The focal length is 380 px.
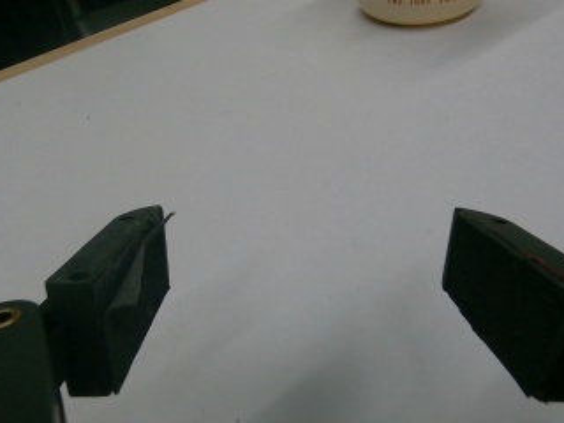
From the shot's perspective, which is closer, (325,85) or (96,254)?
(96,254)

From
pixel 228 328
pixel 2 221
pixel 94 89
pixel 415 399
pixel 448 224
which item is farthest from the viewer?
pixel 94 89

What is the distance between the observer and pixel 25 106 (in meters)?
0.296

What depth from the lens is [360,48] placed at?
0.967 ft

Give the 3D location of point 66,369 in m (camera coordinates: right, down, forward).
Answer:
(-0.039, 0.028, 0.067)

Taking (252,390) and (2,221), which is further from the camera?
(2,221)

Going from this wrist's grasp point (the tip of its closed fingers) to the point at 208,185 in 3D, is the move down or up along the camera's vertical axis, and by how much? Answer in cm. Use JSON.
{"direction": "up", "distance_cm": 2.2}

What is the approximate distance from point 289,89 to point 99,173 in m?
0.137

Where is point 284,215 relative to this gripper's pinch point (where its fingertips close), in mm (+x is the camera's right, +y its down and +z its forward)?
(-4, -5, 74)

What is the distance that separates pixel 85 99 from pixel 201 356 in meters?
0.240

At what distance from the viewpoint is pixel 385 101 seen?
243 millimetres

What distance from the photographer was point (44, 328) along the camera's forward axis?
0.065 m

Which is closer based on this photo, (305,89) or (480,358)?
(480,358)

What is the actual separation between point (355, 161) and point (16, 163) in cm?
21.7

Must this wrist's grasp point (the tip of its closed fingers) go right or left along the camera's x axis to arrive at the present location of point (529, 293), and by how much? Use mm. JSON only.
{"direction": "right", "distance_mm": 42}

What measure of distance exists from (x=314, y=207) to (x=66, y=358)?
0.451 ft

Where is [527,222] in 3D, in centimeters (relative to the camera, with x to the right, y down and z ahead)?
(10.8, 0.5, 17.0)

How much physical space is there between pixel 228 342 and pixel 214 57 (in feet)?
0.811

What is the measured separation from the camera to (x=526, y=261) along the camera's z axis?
75 millimetres

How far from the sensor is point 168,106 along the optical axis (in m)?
0.270

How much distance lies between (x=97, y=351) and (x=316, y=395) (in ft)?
0.285

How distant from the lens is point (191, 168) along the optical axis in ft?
0.723

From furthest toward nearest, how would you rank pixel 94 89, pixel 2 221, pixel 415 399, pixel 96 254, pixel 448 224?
pixel 94 89, pixel 2 221, pixel 448 224, pixel 415 399, pixel 96 254

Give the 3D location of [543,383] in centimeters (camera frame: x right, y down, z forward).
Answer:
(4.8, 3.1, 7.1)

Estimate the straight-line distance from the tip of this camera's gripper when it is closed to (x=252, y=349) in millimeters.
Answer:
56

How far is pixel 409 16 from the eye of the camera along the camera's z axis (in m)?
0.294

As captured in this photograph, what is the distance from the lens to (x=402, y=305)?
150 millimetres
